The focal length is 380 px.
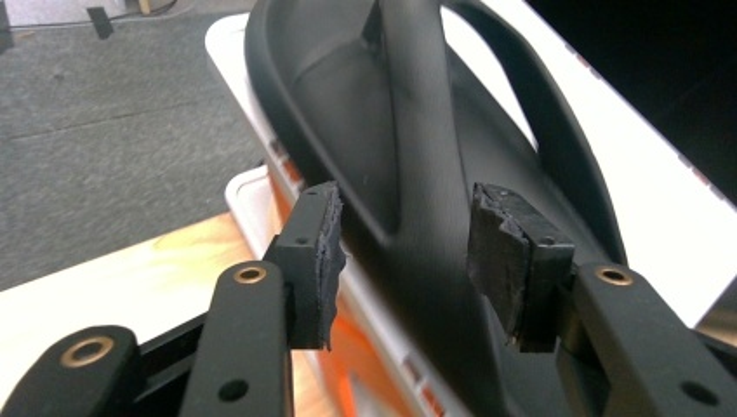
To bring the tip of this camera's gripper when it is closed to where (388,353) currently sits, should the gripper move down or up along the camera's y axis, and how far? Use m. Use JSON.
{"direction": "down", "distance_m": 0.053}

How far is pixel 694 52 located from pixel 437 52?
3.563 feet

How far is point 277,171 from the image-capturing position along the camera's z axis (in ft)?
0.572

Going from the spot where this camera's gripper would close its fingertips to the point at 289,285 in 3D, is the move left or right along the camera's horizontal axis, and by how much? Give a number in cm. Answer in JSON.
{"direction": "left", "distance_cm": 2.6}

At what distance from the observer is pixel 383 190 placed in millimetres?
154

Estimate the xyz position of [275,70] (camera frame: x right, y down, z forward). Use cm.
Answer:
(-4.2, -6.3, 17.1)

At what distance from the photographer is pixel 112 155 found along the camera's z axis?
1007mm

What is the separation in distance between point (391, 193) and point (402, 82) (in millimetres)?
49

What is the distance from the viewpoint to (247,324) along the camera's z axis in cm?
6.0

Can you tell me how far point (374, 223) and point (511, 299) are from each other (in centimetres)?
7.2

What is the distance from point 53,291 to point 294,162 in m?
0.237

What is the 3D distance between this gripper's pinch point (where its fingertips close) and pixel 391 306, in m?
0.051

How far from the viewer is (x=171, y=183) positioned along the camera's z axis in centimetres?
101.4

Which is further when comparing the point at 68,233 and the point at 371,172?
the point at 68,233

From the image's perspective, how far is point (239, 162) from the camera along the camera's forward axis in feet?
3.590

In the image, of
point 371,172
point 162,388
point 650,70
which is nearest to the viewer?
point 162,388

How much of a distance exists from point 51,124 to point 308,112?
1190 mm

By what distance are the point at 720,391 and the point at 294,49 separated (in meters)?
0.187

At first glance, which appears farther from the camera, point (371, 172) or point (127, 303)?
point (127, 303)

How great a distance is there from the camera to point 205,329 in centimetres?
5.9

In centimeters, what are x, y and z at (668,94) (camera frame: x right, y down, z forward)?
(76.8, -29.3, 95.9)

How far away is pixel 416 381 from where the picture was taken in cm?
14.1

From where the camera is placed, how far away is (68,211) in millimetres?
916

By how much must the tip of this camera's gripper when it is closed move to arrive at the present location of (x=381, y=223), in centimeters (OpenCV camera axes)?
(-0.5, 0.4, 3.6)

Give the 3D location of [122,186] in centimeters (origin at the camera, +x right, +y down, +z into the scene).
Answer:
(-64.0, -5.7, 97.5)

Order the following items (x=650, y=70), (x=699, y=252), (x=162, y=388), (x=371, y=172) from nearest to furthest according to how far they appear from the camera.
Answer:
(x=162, y=388) → (x=371, y=172) → (x=699, y=252) → (x=650, y=70)
